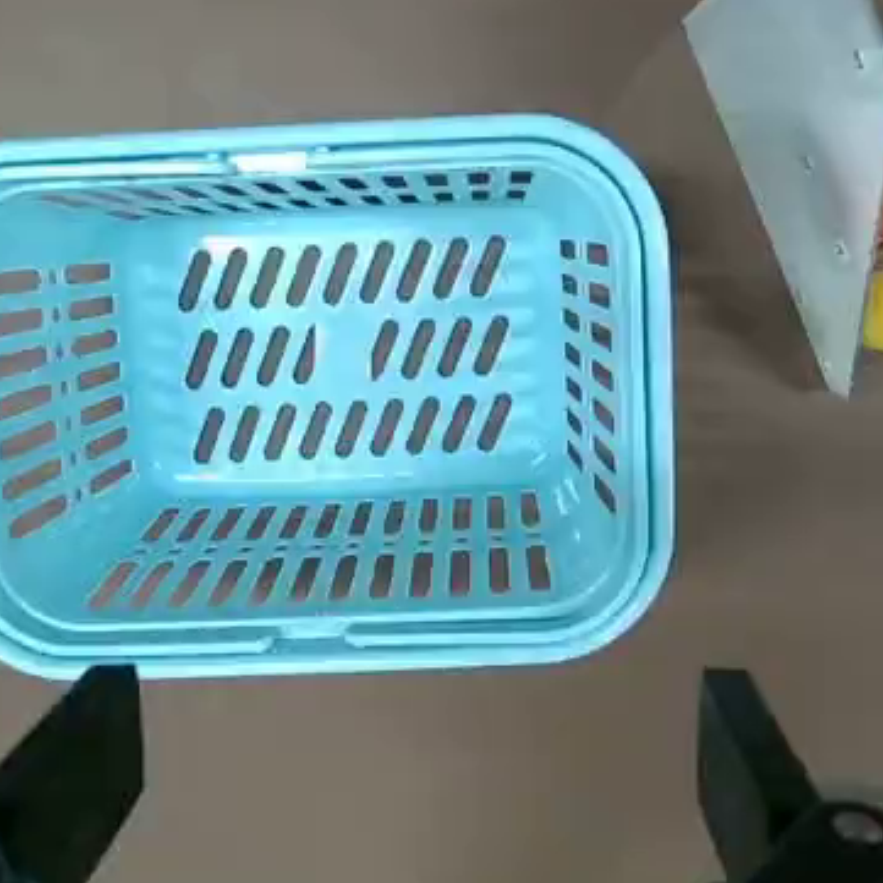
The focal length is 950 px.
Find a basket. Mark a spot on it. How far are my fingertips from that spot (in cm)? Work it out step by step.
Where the fingertips would meet: pixel (426, 683), depth ≈ 15.6 cm
Basket: pixel (292, 644), depth ≈ 41.8 cm
Ahead = object depth − fingertip depth = 41.8 − 15.6 = 26.2 cm
Right of the fingertips ≈ -7.3 cm
Down from the fingertips ≈ 6.8 cm
Straight-line distance = √(ahead² + right² + down²) = √(26.2² + (-7.3)² + 6.8²) = 28.0 cm
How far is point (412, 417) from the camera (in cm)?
57.9
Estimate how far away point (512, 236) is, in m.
0.561
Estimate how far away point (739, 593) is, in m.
0.596
